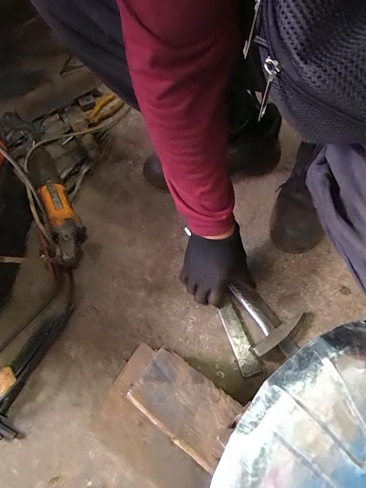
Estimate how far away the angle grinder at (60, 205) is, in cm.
62.5
